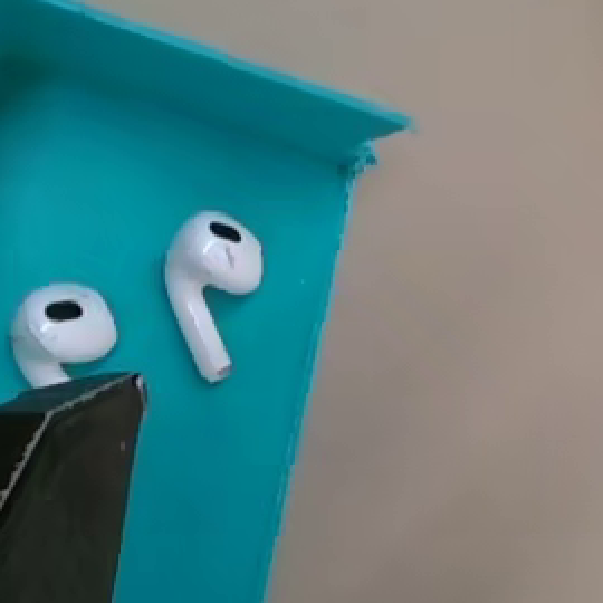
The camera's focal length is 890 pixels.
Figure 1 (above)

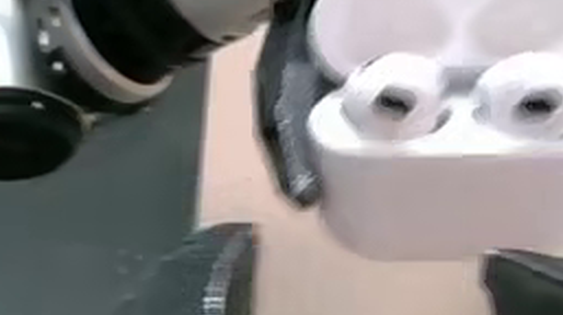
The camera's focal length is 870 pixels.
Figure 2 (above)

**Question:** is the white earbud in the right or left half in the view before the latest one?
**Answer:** Left.

